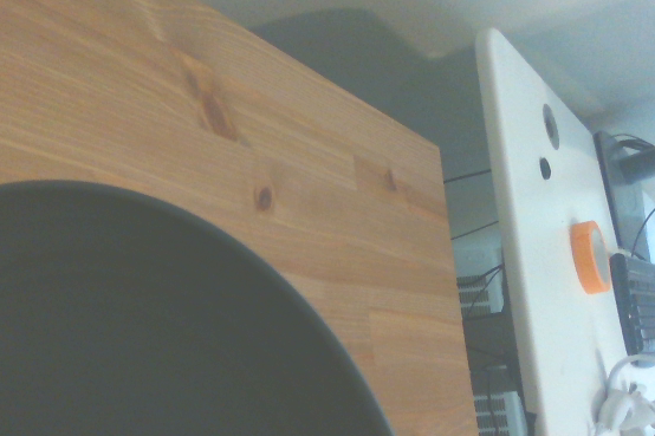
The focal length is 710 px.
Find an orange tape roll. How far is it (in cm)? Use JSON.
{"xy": [588, 255], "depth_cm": 86.5}
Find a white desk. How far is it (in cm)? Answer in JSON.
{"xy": [537, 273], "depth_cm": 75.7}
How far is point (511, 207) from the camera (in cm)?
74.4
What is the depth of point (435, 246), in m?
0.63
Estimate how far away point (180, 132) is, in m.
0.40
